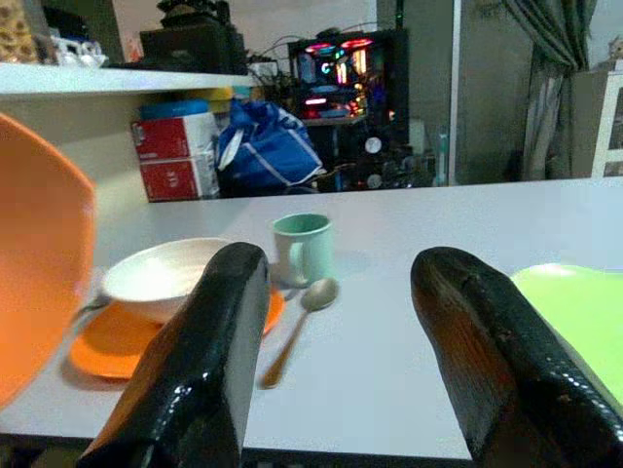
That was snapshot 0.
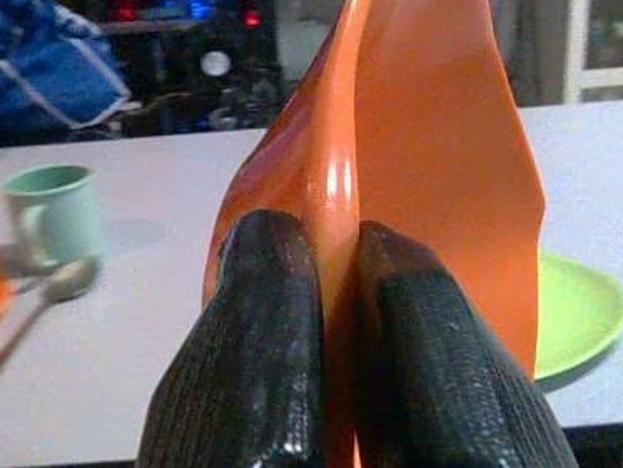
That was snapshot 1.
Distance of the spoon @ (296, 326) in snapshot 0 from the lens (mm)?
437mm
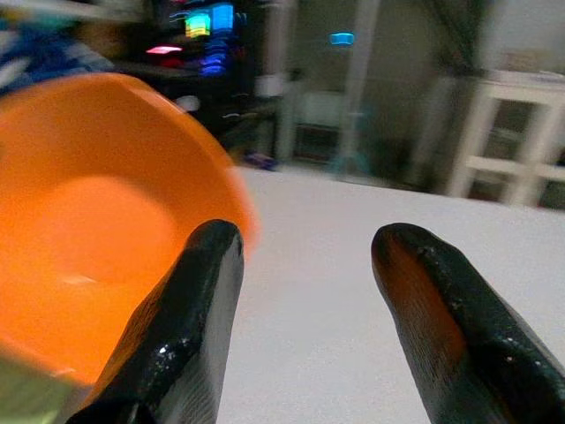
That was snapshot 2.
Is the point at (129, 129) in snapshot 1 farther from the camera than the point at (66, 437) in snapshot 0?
yes
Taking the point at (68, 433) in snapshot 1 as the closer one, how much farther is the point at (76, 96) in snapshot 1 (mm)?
672mm
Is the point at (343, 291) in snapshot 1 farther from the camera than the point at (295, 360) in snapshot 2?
no
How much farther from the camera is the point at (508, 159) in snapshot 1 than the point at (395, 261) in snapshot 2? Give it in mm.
124mm
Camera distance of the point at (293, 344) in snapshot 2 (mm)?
286mm
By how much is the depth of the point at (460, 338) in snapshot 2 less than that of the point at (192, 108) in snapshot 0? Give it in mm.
941mm
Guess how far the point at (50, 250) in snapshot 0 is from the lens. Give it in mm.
263mm
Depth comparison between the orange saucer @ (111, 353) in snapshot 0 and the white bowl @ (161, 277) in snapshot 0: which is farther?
the white bowl
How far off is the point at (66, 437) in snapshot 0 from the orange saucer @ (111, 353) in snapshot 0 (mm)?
95mm
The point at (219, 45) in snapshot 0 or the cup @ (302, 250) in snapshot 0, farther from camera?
the point at (219, 45) in snapshot 0
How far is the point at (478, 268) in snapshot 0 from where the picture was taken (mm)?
82mm
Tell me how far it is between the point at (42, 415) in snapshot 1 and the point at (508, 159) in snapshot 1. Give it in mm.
326mm
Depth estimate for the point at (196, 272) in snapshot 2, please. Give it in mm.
71mm
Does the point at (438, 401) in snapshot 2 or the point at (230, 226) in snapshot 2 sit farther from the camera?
the point at (230, 226) in snapshot 2
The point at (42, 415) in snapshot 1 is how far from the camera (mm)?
410mm
